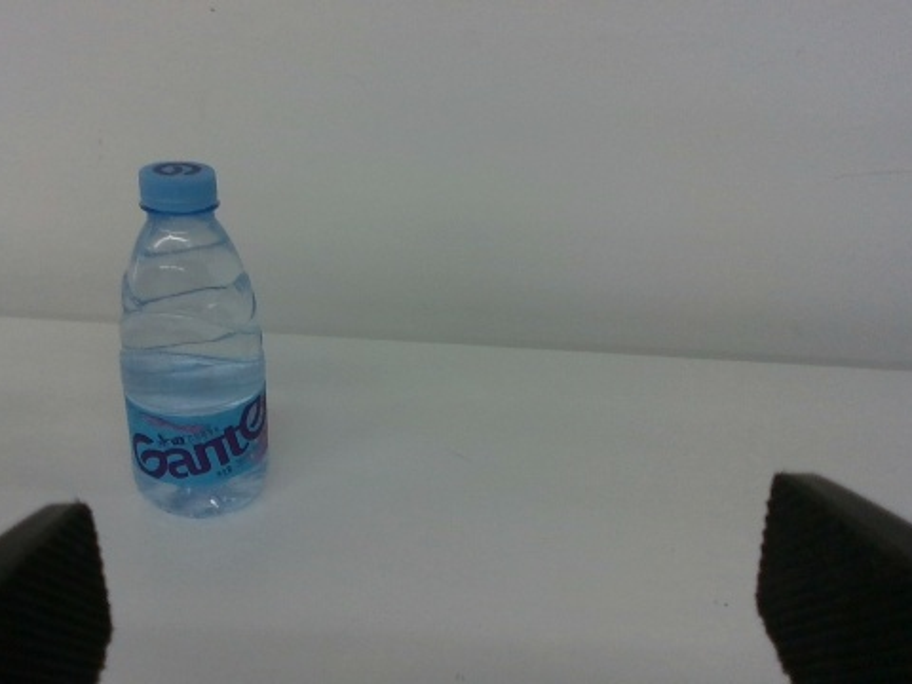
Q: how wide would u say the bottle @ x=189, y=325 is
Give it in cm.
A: About 6 cm, judging by the image.
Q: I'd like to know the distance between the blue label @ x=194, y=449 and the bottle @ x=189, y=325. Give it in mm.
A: The distance is about 61 mm.
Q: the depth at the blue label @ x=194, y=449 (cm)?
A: It's 41 cm away.
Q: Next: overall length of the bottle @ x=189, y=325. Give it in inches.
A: around 7 in
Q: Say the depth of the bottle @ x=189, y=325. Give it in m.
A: Close to 0.39 m.
